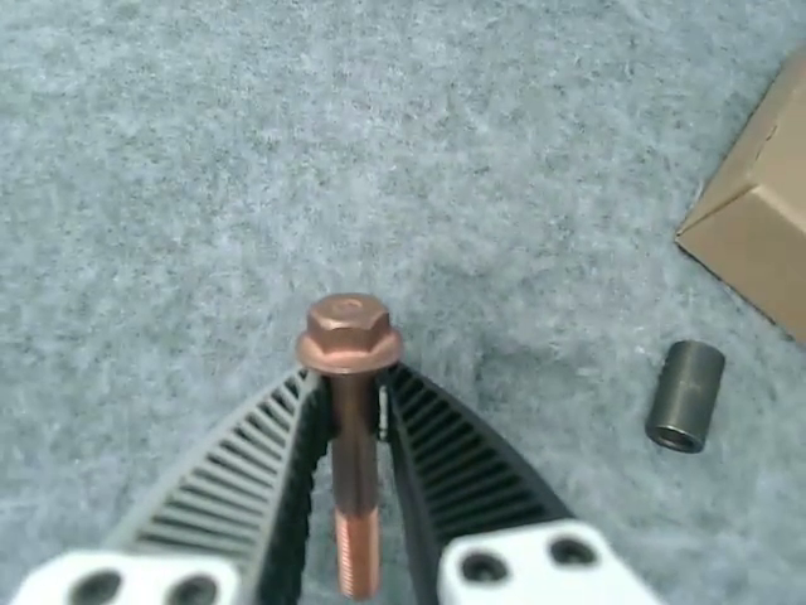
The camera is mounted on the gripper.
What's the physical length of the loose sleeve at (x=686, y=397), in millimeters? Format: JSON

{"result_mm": 39}

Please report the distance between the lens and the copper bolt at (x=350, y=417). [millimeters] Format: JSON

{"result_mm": 120}

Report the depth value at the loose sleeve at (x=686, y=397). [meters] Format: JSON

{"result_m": 0.188}

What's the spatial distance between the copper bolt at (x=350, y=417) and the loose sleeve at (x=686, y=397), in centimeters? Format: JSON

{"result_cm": 12.5}

